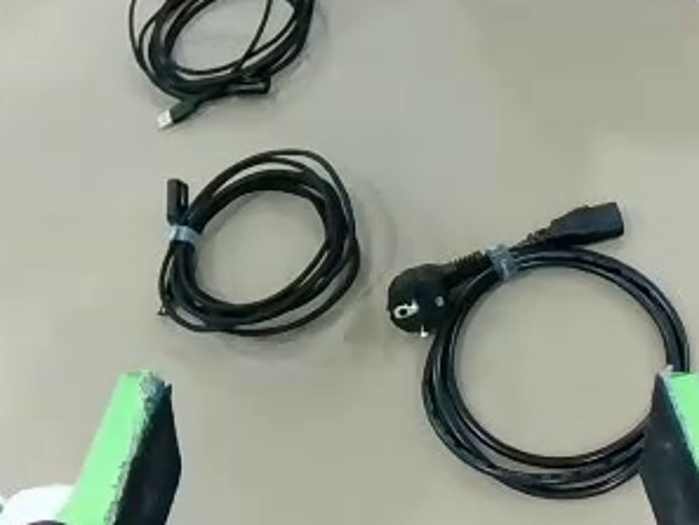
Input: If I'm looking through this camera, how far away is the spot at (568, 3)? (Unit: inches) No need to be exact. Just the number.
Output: 25
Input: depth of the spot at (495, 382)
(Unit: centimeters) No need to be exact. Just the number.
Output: 50
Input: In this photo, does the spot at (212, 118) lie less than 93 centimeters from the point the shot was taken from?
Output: yes
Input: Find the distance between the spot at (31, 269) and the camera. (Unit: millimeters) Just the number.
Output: 623
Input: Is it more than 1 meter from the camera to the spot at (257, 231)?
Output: no
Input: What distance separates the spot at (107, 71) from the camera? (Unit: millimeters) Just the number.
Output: 710
